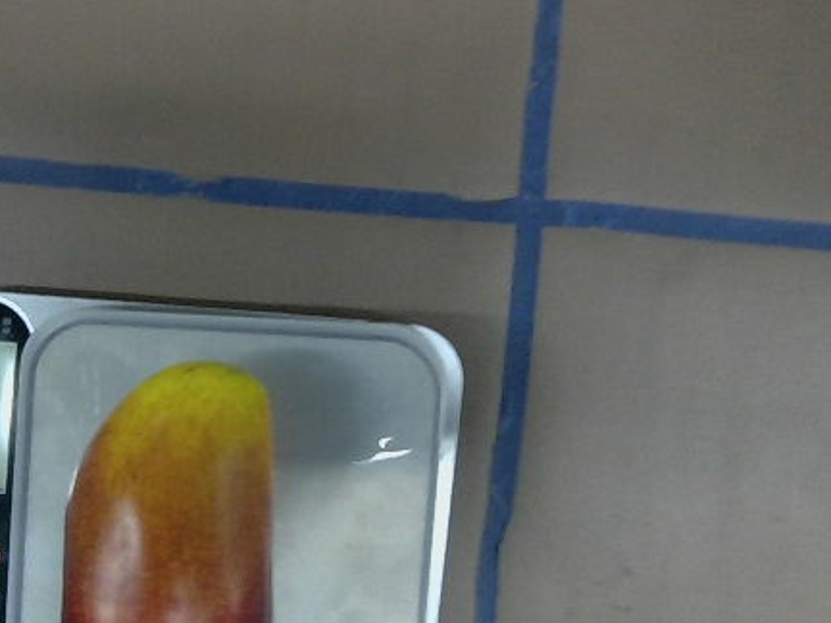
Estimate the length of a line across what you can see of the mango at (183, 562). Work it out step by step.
Real size ≈ 6.1 cm
Edges: (65, 561), (270, 564)
Size in pixels = √((270 − 65)² + (564 − 561)²) = 205 px
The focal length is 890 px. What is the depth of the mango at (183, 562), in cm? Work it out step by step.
Depth = focal length × real size ÷ size in pixels = 890 × 6.1 ÷ 205 = 26.5 cm
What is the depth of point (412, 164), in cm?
34.0
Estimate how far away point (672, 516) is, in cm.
34.3
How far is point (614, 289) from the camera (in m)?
0.34
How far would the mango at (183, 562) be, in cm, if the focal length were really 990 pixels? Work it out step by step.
Depth = focal length × real size ÷ size in pixels = 990 × 6.1 ÷ 205 = 29.5 cm
